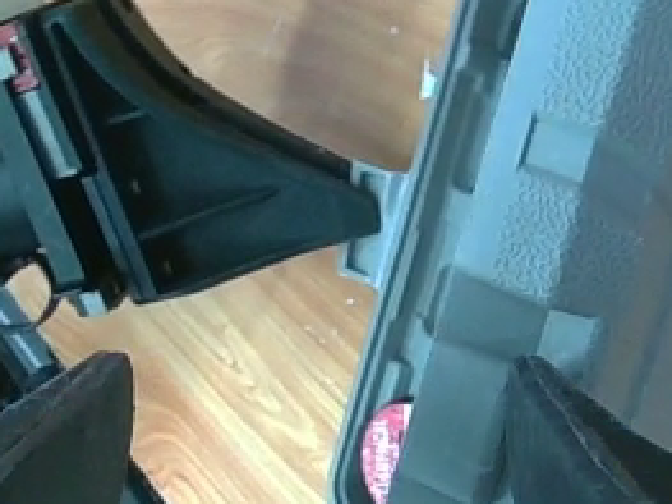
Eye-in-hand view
Input: Please tell me whether the spot at 292,254 or the spot at 665,264 is farther from the camera.
Output: spot at 292,254
Input: Identify the one closer to the camera: the spot at 343,213 or the spot at 581,257.
Output: spot at 581,257
Input: Please estimate how far the spot at 343,213 lies from the spot at 8,448. (Unit: millimetres)
Output: 232
Input: Length of the straight line joining the spot at 665,264 and the spot at 581,257 in millimetres?
Output: 20
Input: Distance of the spot at 609,37 from the lens in millimetres?
Output: 138
